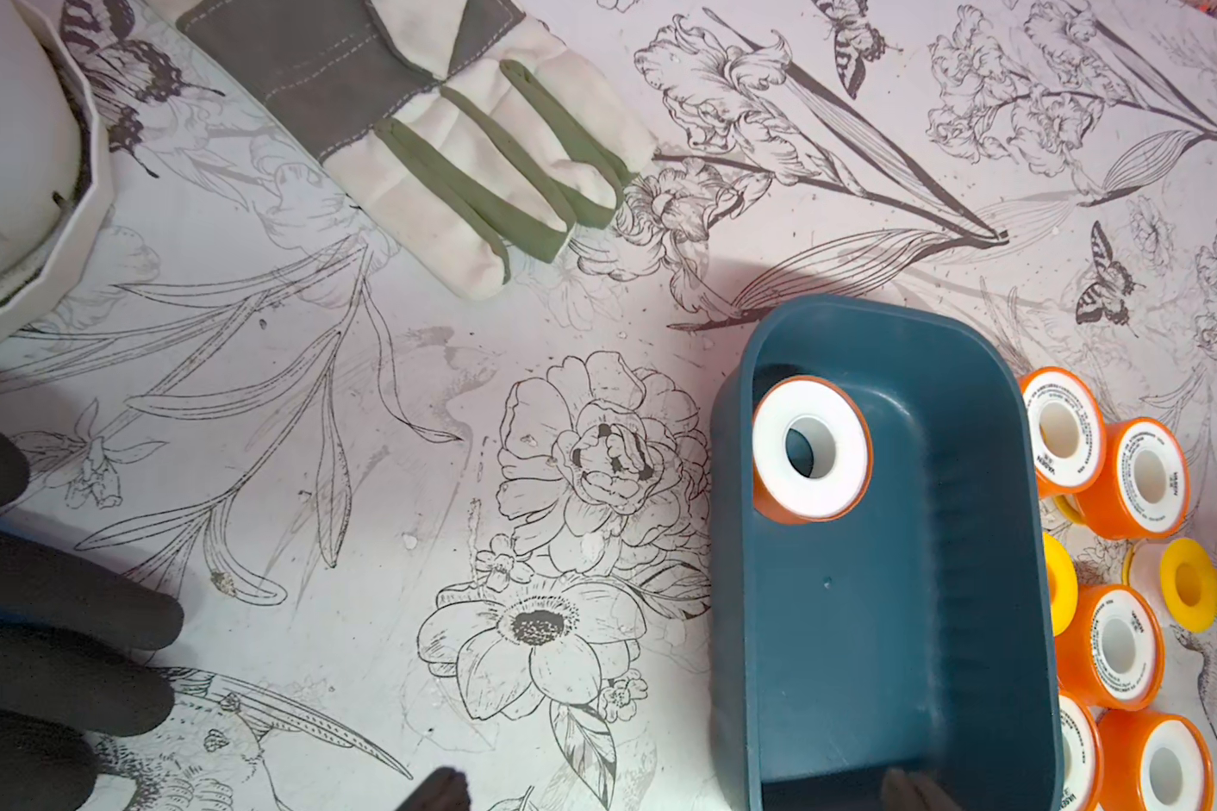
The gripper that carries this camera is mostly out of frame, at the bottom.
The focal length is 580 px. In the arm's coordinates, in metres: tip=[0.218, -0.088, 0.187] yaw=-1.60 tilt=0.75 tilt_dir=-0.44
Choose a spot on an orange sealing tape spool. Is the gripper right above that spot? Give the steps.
Orange sealing tape spool: at (1155, 778)
Going straight down, the gripper lands at: (540, 679)
Gap right in the image: about 0.385 m
Gap up in the image: about -0.072 m
Image right, in the arm's axes = (cos(yaw), sin(yaw)) = (cos(-1.60), sin(-1.60)) = (-0.029, -1.000)
Image up, in the arm's axes = (-sin(yaw), cos(yaw)) = (1.000, -0.029)
Move = gap right * image right + gap up * image up = 0.385 * (-0.029, -1.000) + (-0.072) * (1.000, -0.029) = (-0.083, -0.383) m
New position = tip + move = (0.218, -0.088) + (-0.083, -0.383) = (0.135, -0.471) m
Length of the move = sqrt((-0.083)^2 + (-0.383)^2) = 0.392 m
Lined up (within 0.02 m)? 0.392 >= 0.02, so no
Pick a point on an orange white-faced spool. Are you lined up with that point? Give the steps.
Orange white-faced spool: at (1138, 502)
Going straight down, the gripper lands at: (540, 679)
Gap right in the image: about 0.342 m
Gap up in the image: about 0.087 m
Image right, in the arm's axes = (cos(yaw), sin(yaw)) = (cos(-1.60), sin(-1.60)) = (-0.029, -1.000)
Image up, in the arm's axes = (-sin(yaw), cos(yaw)) = (1.000, -0.029)
Move = gap right * image right + gap up * image up = 0.342 * (-0.029, -1.000) + 0.087 * (1.000, -0.029) = (0.077, -0.345) m
New position = tip + move = (0.218, -0.088) + (0.077, -0.345) = (0.295, -0.433) m
Length of the move = sqrt(0.077^2 + (-0.345)^2) = 0.353 m
Lined up (within 0.02 m)? 0.353 >= 0.02, so no
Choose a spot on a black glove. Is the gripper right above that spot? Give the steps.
Black glove: at (12, 620)
Going straight down, the gripper lands at: (540, 679)
Gap right in the image: about -0.179 m
Gap up in the image: about 0.026 m
Image right, in the arm's axes = (cos(yaw), sin(yaw)) = (cos(-1.60), sin(-1.60)) = (-0.029, -1.000)
Image up, in the arm's axes = (-sin(yaw), cos(yaw)) = (1.000, -0.029)
Move = gap right * image right + gap up * image up = -0.179 * (-0.029, -1.000) + 0.026 * (1.000, -0.029) = (0.031, 0.178) m
New position = tip + move = (0.218, -0.088) + (0.031, 0.178) = (0.249, 0.090) m
Length of the move = sqrt(0.031^2 + 0.178^2) = 0.181 m
Lined up (within 0.02 m)? 0.181 >= 0.02, so no
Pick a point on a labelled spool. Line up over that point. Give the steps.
Labelled spool: at (810, 419)
Going straight down, the gripper lands at: (540, 679)
Gap right in the image: about 0.131 m
Gap up in the image: about 0.121 m
Image right, in the arm's axes = (cos(yaw), sin(yaw)) = (cos(-1.60), sin(-1.60)) = (-0.029, -1.000)
Image up, in the arm's axes = (-sin(yaw), cos(yaw)) = (1.000, -0.029)
Move = gap right * image right + gap up * image up = 0.131 * (-0.029, -1.000) + 0.121 * (1.000, -0.029) = (0.117, -0.135) m
New position = tip + move = (0.218, -0.088) + (0.117, -0.135) = (0.335, -0.223) m
Length of the move = sqrt(0.117^2 + (-0.135)^2) = 0.179 m
Lined up before the move (within 0.02 m)? 0.179 >= 0.02, so no
